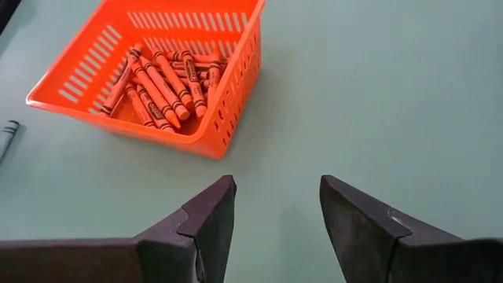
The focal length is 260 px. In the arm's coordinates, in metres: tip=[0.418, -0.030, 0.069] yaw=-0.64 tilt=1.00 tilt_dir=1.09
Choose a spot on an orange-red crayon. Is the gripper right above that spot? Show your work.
Orange-red crayon: at (167, 110)
Spot straight below the gripper: (293, 226)
Error right in the image ≈ -0.084 m
Error up in the image ≈ 0.087 m
Image right, in the arm's axes = (cos(yaw), sin(yaw)) = (cos(-0.64), sin(-0.64)) = (0.802, -0.597)
Image up, in the arm's axes = (-sin(yaw), cos(yaw)) = (0.597, 0.802)
Move = error right * image right + error up * image up = -0.084 * (0.802, -0.597) + 0.087 * (0.597, 0.802) = (-0.015, 0.120) m
New position = tip + move = (0.418, -0.030) + (-0.015, 0.120) = (0.403, 0.090) m
Length of the move = sqrt((-0.015)^2 + 0.120^2) = 0.121 m
Lined up (within 0.02 m)? 0.121 >= 0.02, so no
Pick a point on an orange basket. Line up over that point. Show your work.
Orange basket: at (196, 24)
Spot straight below the gripper: (293, 226)
Error right in the image ≈ -0.054 m
Error up in the image ≈ 0.145 m
Image right, in the arm's axes = (cos(yaw), sin(yaw)) = (cos(-0.64), sin(-0.64)) = (0.802, -0.597)
Image up, in the arm's axes = (-sin(yaw), cos(yaw)) = (0.597, 0.802)
Move = error right * image right + error up * image up = -0.054 * (0.802, -0.597) + 0.145 * (0.597, 0.802) = (0.043, 0.149) m
New position = tip + move = (0.418, -0.030) + (0.043, 0.149) = (0.461, 0.119) m
Length of the move = sqrt(0.043^2 + 0.149^2) = 0.155 m
Lined up to begin with (within 0.02 m)? 0.155 >= 0.02, so no
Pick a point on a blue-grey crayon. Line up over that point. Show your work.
Blue-grey crayon: at (9, 126)
Spot straight below the gripper: (293, 226)
Error right in the image ≈ -0.280 m
Error up in the image ≈ 0.120 m
Image right, in the arm's axes = (cos(yaw), sin(yaw)) = (cos(-0.64), sin(-0.64)) = (0.802, -0.597)
Image up, in the arm's axes = (-sin(yaw), cos(yaw)) = (0.597, 0.802)
Move = error right * image right + error up * image up = -0.280 * (0.802, -0.597) + 0.120 * (0.597, 0.802) = (-0.153, 0.263) m
New position = tip + move = (0.418, -0.030) + (-0.153, 0.263) = (0.265, 0.233) m
Length of the move = sqrt((-0.153)^2 + 0.263^2) = 0.304 m
Lined up to begin with (within 0.02 m)? 0.304 >= 0.02, so no
